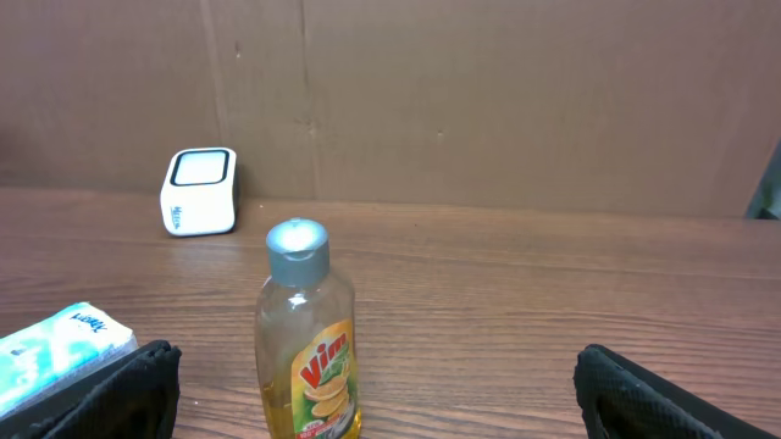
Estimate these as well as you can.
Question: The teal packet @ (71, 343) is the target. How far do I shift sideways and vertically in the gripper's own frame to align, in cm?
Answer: left: 16.1 cm; down: 7.0 cm

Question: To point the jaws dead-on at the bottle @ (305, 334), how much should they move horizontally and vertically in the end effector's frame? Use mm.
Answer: left: 43 mm; down: 70 mm

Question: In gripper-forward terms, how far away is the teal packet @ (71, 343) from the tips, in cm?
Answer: 8.2 cm

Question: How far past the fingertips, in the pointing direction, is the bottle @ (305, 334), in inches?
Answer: 3.5 in

